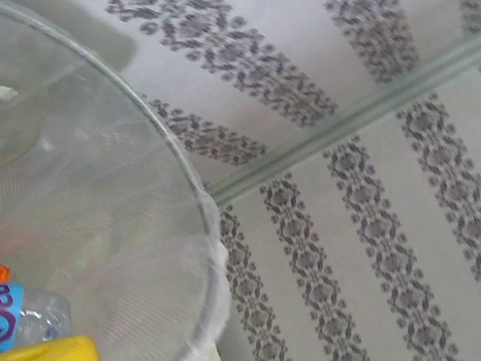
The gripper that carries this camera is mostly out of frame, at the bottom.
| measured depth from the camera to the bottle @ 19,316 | 31.1 centimeters. |
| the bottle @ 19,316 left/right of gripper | Left. |
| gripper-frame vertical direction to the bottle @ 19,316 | Down. |
